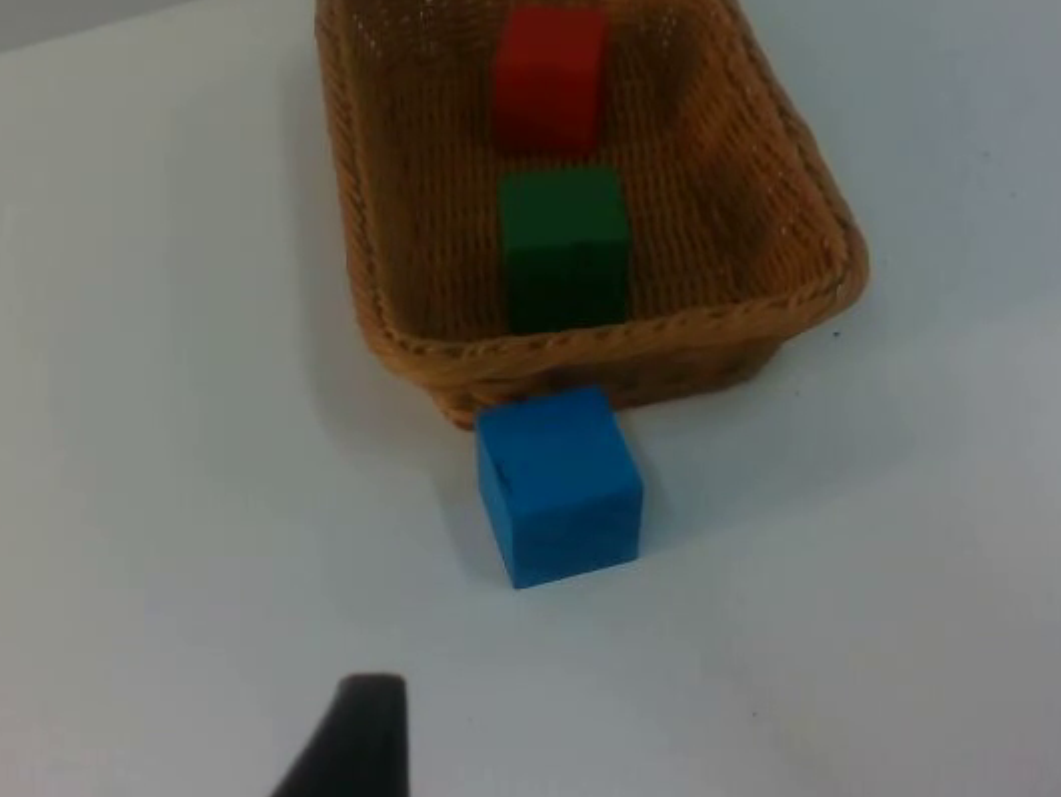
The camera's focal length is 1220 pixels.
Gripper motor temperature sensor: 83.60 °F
Q: How wide is the blue cube at (557, 487) from the gripper's point of view?
A: approx. 5.9cm
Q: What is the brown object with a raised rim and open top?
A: A wicker basket
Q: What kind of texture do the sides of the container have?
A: A woven texture
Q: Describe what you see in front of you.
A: A woven brown basket holding a red block and a green block sits on a white surface, with a blue block just outside it and a dark gripper finger at the lower edge.
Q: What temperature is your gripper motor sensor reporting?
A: The gripper motor temperature is 83.60 °F.
